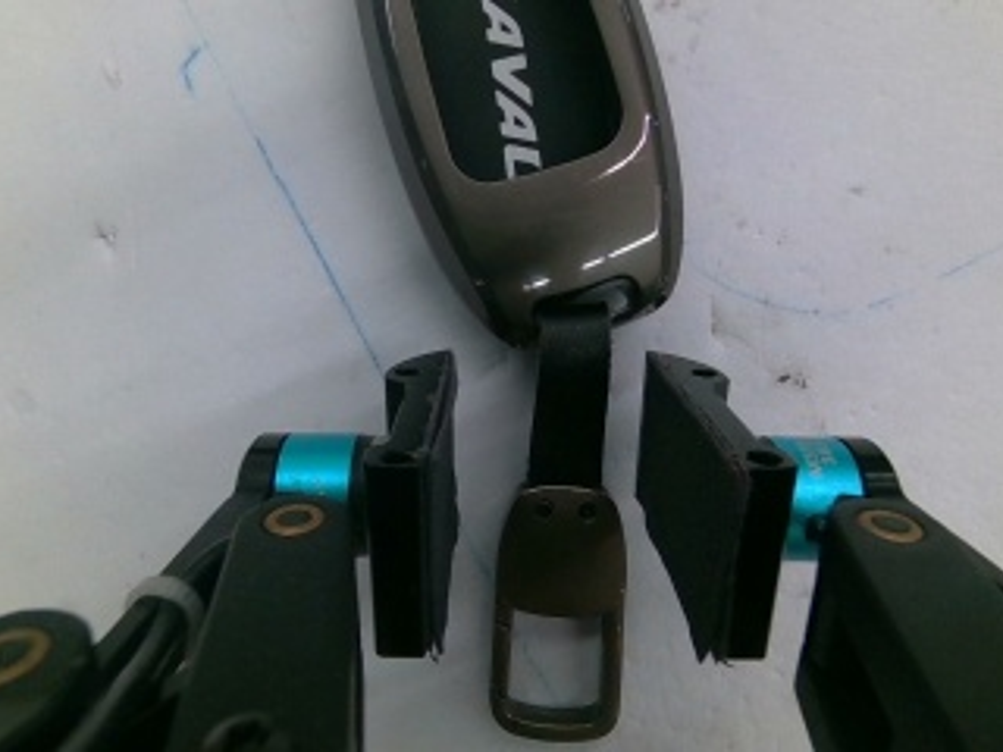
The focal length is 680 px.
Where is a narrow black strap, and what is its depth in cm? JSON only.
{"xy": [562, 440], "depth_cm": 10.6}
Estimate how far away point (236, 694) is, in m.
0.05
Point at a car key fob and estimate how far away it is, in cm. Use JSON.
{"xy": [521, 98], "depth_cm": 10.1}
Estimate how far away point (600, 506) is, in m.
0.11
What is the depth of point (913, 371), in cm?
11.4
